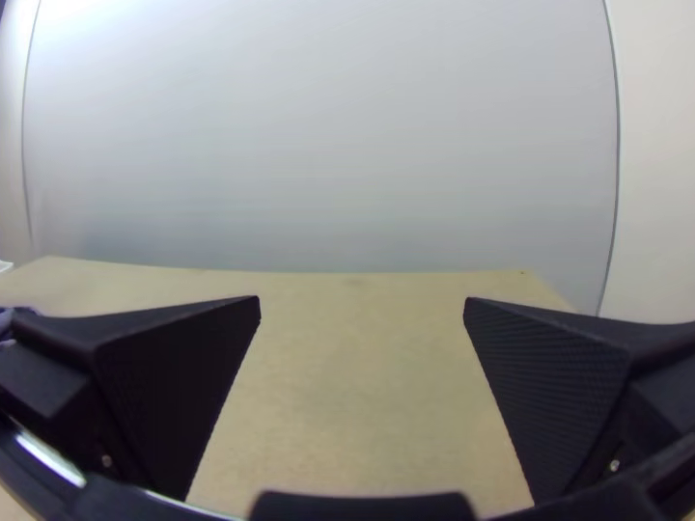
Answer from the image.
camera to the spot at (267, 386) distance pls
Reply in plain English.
The spot at (267, 386) lies at roughly 11.6 inches from the camera.

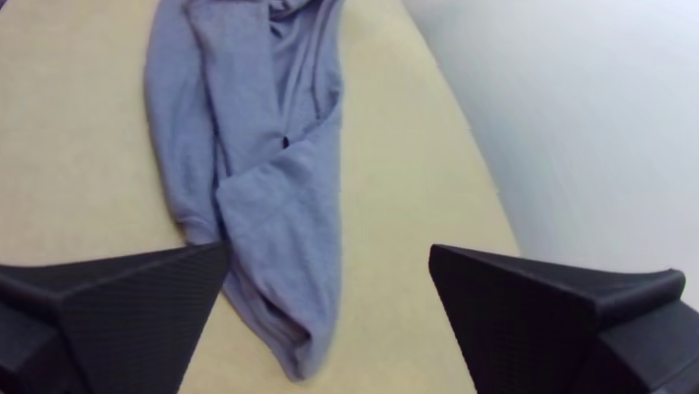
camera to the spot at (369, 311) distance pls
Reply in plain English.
The spot at (369, 311) lies at roughly 12.0 inches from the camera.

